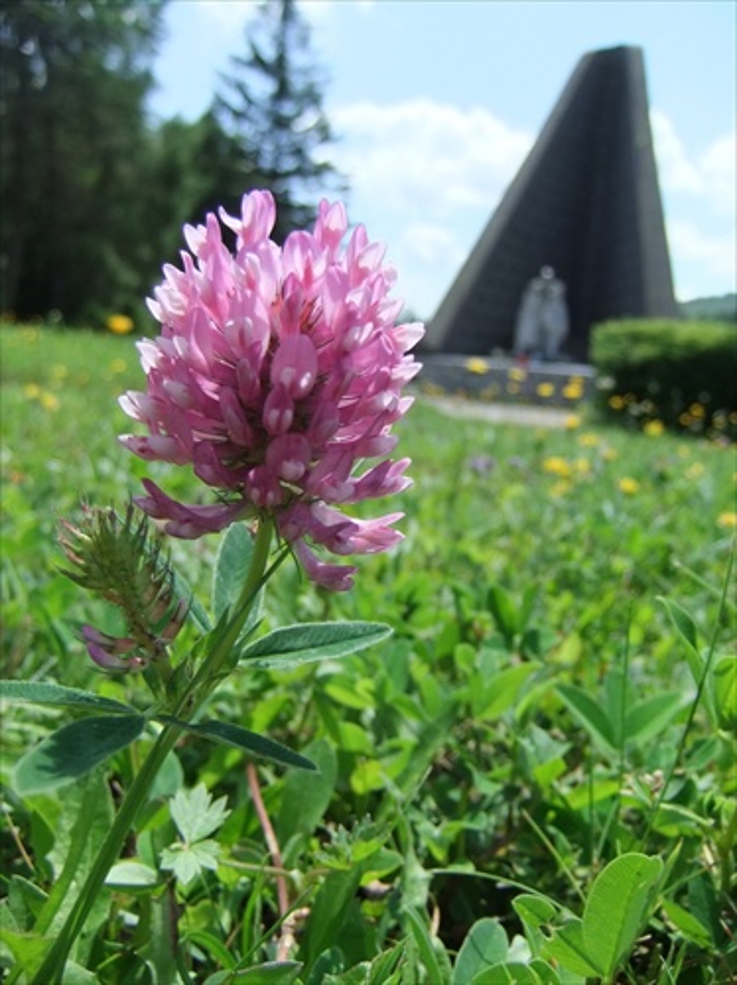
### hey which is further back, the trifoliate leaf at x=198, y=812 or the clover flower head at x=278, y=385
The trifoliate leaf.

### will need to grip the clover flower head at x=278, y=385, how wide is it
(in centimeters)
3.0 centimeters.

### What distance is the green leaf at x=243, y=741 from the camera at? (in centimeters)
15.0 centimeters.

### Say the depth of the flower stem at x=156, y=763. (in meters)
0.152 meters.

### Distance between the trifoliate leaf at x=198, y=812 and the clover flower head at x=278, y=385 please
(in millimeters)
63 millimeters.

